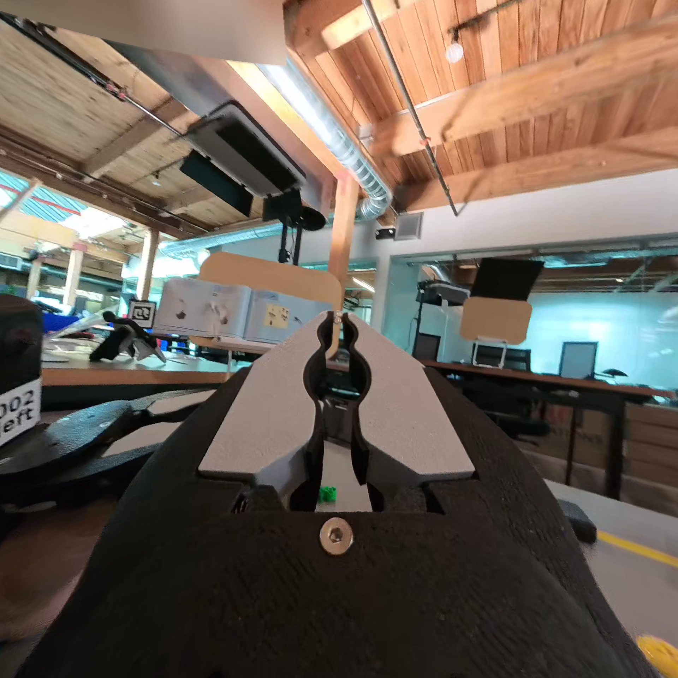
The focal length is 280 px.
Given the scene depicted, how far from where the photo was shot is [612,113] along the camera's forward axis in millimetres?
2722

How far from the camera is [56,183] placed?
4657 millimetres

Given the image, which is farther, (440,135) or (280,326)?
(440,135)

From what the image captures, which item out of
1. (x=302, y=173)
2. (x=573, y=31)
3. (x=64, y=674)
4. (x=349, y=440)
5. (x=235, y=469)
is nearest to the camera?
(x=64, y=674)

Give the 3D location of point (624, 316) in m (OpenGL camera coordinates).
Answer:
(2.949, 0.232, -2.942)

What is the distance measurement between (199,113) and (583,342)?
3143mm

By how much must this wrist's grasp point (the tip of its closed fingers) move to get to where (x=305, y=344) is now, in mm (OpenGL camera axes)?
(-12, -16, 46)

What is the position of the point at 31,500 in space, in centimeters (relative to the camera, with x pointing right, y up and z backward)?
(-14.0, -7.3, -13.0)

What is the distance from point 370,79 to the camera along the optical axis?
8.859ft

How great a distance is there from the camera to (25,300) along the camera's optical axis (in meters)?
0.158

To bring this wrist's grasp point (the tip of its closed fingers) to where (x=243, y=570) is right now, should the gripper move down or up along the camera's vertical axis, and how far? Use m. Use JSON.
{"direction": "down", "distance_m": 0.051}

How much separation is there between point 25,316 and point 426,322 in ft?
13.613

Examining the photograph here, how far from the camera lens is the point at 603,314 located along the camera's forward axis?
303.5 centimetres

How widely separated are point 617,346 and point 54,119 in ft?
24.373

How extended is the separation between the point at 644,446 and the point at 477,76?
3.803 metres

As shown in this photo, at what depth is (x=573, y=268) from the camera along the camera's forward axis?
3.272 m

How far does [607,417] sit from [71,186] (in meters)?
8.342

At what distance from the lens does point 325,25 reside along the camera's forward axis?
198.8 centimetres

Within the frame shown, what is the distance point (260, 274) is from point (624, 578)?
2.397ft

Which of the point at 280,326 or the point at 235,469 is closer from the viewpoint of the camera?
the point at 235,469

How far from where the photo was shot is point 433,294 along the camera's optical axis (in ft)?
5.580

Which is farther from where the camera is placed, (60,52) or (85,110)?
(85,110)

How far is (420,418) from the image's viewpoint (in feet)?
0.253

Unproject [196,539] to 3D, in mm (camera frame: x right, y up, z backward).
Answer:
(-25, -35, -50)

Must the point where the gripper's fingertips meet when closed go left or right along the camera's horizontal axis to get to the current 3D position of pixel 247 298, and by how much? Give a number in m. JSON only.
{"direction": "left", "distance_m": 0.212}

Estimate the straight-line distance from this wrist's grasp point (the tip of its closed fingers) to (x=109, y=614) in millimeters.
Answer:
128

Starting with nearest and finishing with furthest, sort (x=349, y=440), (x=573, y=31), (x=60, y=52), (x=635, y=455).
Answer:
1. (x=349, y=440)
2. (x=573, y=31)
3. (x=60, y=52)
4. (x=635, y=455)
